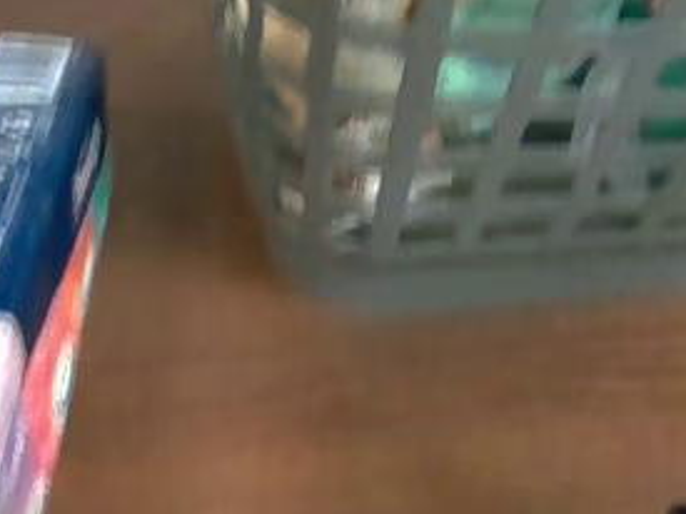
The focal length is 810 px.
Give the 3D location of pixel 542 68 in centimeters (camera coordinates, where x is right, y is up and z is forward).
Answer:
(5.7, 5.5, 24.5)

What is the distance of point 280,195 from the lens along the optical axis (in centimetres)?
30.6

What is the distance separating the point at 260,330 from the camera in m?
0.33

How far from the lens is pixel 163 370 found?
304 millimetres

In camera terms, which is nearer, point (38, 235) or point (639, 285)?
point (38, 235)

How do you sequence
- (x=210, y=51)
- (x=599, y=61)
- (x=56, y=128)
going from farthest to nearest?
(x=210, y=51) > (x=56, y=128) > (x=599, y=61)

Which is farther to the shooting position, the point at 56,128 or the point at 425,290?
the point at 425,290

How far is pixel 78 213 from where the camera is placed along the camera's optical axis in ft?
0.98

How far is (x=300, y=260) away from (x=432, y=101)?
0.330 ft

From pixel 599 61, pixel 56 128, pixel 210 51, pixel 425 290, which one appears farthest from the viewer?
pixel 210 51

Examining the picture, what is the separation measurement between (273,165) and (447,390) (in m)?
0.11

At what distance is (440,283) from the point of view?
0.33 meters

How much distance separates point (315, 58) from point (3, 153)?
11.8 centimetres

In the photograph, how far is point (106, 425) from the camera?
28.2 centimetres

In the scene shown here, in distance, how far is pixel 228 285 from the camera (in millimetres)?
341

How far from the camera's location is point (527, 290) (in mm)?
349

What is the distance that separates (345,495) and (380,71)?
0.14m

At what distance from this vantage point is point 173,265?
1.135 feet

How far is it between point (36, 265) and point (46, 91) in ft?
0.29

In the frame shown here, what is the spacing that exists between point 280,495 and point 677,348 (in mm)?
177

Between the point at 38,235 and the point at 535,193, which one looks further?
the point at 535,193

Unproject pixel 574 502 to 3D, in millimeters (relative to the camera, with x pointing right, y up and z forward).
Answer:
(78, -84, 284)

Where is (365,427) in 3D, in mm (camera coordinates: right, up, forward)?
(7, -62, 297)
